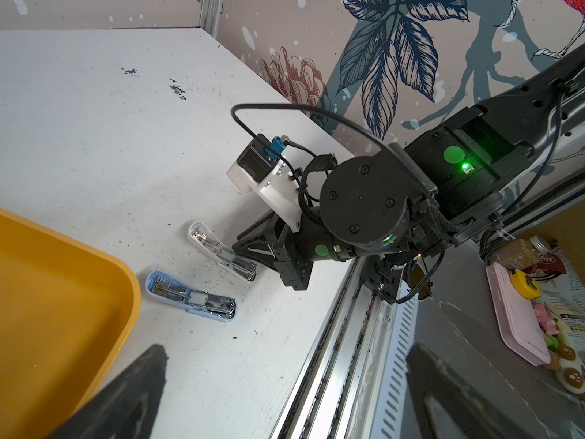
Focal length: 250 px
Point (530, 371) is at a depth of 49.7 cm.
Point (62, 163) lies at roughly 32.4 cm from the camera.
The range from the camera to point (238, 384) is 27.7 cm.
